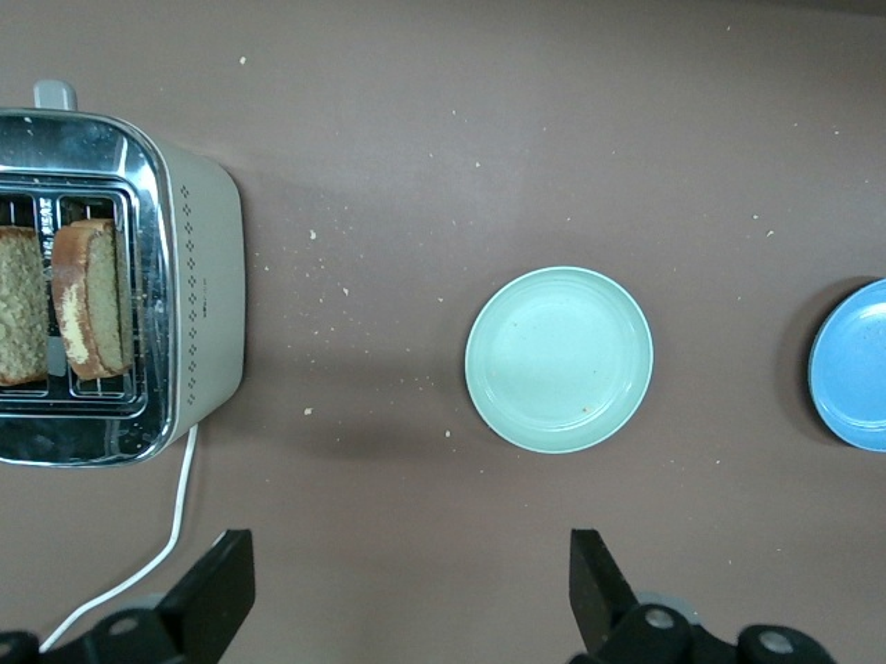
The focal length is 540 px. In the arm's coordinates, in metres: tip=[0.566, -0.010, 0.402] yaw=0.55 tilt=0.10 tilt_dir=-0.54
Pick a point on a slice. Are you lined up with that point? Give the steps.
Slice: at (22, 287)
Spot straight below the gripper: (419, 328)
Error right in the picture ≈ -0.269 m
Error up in the picture ≈ 0.066 m
Picture right, in the arm's axes = (cos(yaw), sin(yaw)) = (cos(0.55), sin(0.55)) = (0.853, 0.523)
Picture up, in the arm's axes = (-sin(yaw), cos(yaw)) = (-0.523, 0.853)
Move = error right · picture right + error up · picture up = -0.269 · (0.853, 0.523) + 0.066 · (-0.523, 0.853) = (-0.264, -0.084) m
Target = tip + move = (0.566, -0.010) + (-0.264, -0.084) = (0.302, -0.094) m
Distance to move = √((-0.264)² + (-0.084)²) = 0.277 m
Lined up (within 0.02 m)? 0.277 ≥ 0.02, so no
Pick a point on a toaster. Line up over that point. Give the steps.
Toaster: at (72, 165)
Spot straight below the gripper: (419, 328)
Error right in the picture ≈ -0.223 m
Error up in the picture ≈ 0.145 m
Picture right, in the arm's axes = (cos(yaw), sin(yaw)) = (cos(0.55), sin(0.55)) = (0.853, 0.523)
Picture up, in the arm's axes = (-sin(yaw), cos(yaw)) = (-0.523, 0.853)
Move = error right · picture right + error up · picture up = -0.223 · (0.853, 0.523) + 0.145 · (-0.523, 0.853) = (-0.266, 0.007) m
Target = tip + move = (0.566, -0.010) + (-0.266, 0.007) = (0.300, -0.003) m
Distance to move = √((-0.266)² + 0.007²) = 0.266 m
Lined up to begin with (within 0.02 m)? 0.266 ≥ 0.02, so no
